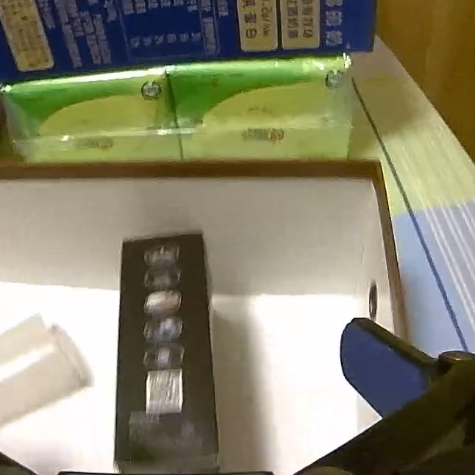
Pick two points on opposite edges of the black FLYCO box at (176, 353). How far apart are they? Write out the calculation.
Actual span: about 4.2 cm
Edges: (118, 353), (211, 353)
Apparent span = 211 - 118 = 93 px
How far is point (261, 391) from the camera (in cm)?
29.8
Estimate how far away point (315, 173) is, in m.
0.264
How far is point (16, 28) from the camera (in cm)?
36.7
